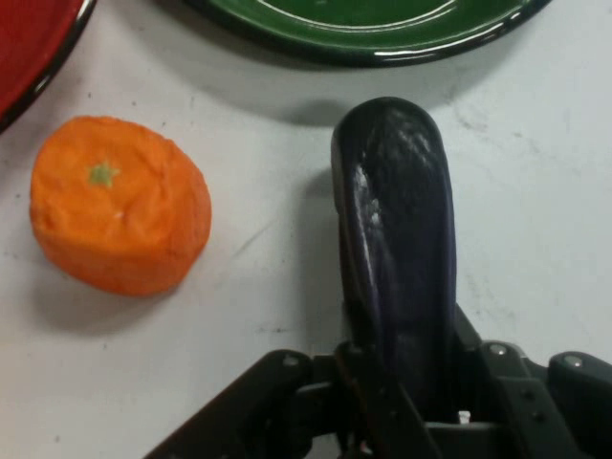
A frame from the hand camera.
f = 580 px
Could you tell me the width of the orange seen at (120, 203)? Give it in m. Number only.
0.062
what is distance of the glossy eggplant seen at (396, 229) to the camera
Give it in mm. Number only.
167
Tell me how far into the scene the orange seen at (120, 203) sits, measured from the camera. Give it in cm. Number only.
18.2
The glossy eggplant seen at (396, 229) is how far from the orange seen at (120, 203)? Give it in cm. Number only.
8.6
